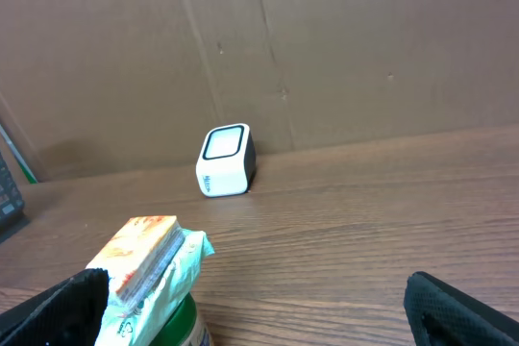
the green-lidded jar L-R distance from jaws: 5.5 centimetres left
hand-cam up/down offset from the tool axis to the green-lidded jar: 13.5 centimetres down
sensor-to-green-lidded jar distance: 23.2 centimetres
